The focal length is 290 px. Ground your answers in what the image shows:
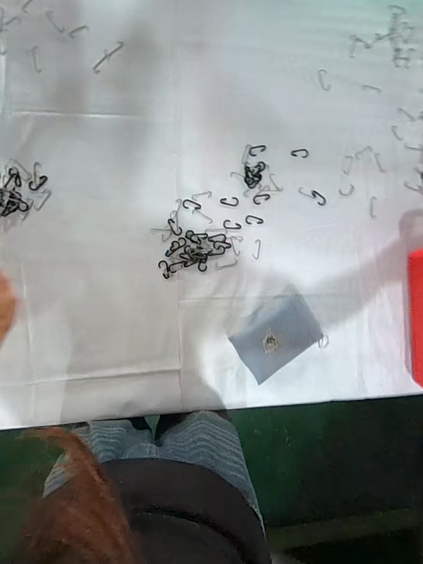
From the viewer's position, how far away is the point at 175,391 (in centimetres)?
58.1

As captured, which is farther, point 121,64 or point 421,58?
point 421,58

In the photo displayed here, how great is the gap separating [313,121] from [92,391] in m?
0.703

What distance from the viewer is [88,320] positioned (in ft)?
1.819

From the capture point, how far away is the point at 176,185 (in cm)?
57.4

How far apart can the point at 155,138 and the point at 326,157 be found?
14.05 inches

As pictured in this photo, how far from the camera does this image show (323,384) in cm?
61.4

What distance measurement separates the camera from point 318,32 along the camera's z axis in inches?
24.08

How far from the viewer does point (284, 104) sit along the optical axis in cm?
60.1

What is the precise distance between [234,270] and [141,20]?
515 mm

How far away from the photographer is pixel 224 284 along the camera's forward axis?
1.941 ft

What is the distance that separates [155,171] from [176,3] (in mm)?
335

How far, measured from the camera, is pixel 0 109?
53.1 centimetres

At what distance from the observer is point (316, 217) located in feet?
2.023

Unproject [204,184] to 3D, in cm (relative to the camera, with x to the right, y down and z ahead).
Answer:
(-1.4, -19.4, 58.4)

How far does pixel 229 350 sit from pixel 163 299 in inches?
6.66

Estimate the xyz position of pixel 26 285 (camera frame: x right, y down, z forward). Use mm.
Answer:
(-343, 7, 540)

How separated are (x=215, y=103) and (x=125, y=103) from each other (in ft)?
0.585

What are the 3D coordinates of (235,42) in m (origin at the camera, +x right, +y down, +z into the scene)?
(0.048, -0.484, 0.591)
